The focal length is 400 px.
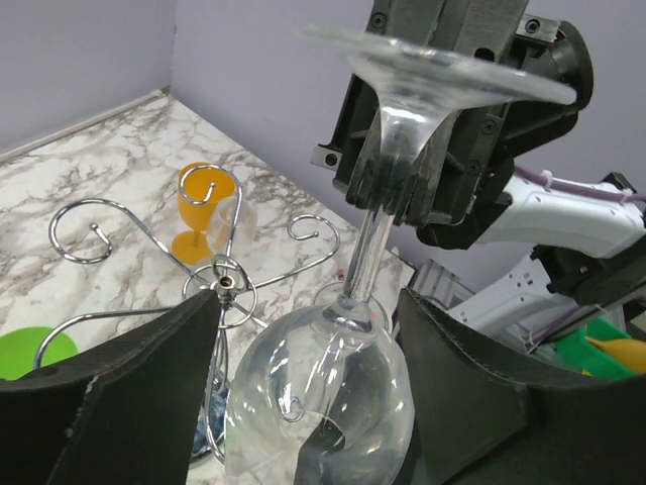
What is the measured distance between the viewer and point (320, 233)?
845mm

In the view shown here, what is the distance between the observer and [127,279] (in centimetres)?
62.2

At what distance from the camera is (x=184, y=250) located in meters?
0.687

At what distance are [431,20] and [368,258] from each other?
100mm

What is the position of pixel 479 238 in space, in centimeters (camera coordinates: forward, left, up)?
(33.6, -13.1, 0.7)

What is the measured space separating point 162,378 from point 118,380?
0.85 inches

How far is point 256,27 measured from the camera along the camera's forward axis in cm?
77.9

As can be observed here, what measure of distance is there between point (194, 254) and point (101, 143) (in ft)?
1.010

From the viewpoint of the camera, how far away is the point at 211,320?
0.462ft

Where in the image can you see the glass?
[344, 348]

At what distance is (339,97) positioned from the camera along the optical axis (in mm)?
782

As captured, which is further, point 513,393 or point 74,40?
point 74,40

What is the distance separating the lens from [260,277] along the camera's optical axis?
721 millimetres

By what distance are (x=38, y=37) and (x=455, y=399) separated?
31.56 inches

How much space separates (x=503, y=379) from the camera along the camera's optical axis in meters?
0.068

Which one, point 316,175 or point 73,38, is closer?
point 73,38

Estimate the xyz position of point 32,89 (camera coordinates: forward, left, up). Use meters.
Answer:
(0.657, 0.494, 0.265)

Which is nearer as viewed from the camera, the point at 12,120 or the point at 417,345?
the point at 417,345
